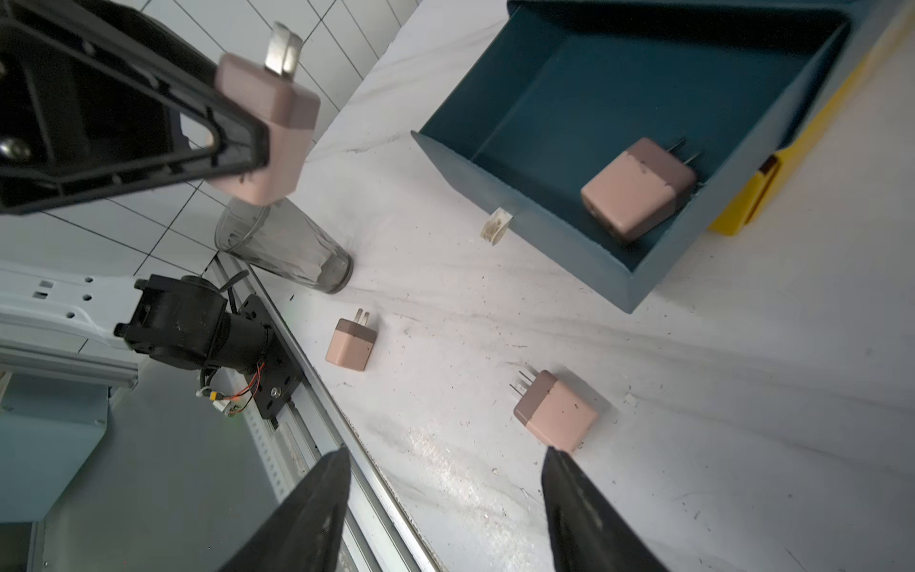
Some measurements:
Q1. Given the wrist camera frame, should the end effector be moved up or down to point directly at the yellow block? Return JSON.
A1. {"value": "up"}

Q2. remaining gripper advance to the yellow block in centimetres? Return JSON.
A2. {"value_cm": 14.3}

Q3. So is the yellow block left of the fingers, or right of them? Return JSON.
A3. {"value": "right"}

